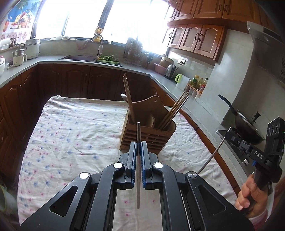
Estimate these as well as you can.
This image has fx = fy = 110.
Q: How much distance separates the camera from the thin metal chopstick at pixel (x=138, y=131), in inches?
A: 5.4 inches
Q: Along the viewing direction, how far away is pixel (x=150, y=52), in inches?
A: 56.9 inches
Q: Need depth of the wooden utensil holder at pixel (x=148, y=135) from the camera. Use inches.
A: 12.4 inches
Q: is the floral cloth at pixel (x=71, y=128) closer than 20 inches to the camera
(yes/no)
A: Yes
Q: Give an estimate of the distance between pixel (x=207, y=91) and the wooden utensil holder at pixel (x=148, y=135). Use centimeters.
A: 88.1 centimeters
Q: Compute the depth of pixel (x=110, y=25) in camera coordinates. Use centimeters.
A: 130.1 centimeters
